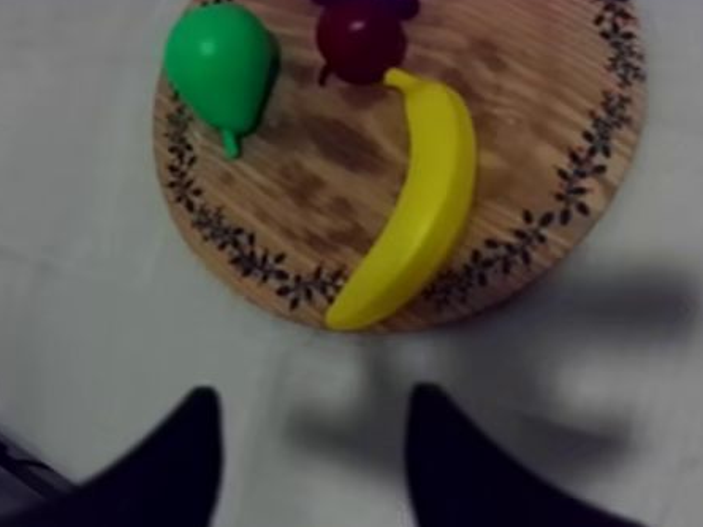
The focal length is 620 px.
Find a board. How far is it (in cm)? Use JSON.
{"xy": [550, 105], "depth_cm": 29.9}
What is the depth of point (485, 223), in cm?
30.5
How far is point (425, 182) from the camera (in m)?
0.283
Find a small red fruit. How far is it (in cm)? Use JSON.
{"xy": [358, 41], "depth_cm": 31.0}
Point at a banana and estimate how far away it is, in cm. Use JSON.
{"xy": [414, 198], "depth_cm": 28.4}
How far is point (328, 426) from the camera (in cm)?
33.3
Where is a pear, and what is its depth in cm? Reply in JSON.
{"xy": [220, 65], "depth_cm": 32.9}
